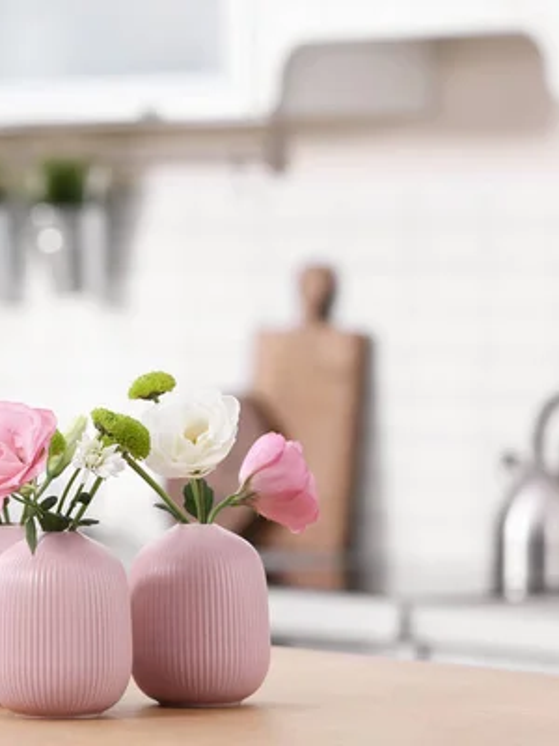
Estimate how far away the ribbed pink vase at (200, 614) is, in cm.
239.3
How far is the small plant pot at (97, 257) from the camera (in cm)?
566.0
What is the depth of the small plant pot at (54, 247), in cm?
568.1
